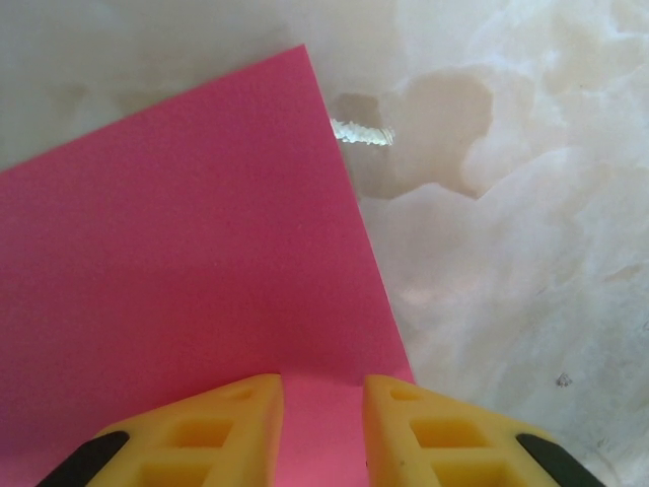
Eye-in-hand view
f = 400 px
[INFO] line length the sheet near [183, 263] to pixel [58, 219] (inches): 0.8
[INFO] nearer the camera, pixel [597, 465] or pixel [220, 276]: pixel [220, 276]
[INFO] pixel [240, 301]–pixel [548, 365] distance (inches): 5.0
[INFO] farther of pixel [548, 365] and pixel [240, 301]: pixel [548, 365]
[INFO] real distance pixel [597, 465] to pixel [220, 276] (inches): 9.7
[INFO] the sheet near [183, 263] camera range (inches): 2.9
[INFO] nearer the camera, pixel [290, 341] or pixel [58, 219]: pixel [58, 219]
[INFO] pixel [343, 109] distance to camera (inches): 2.9
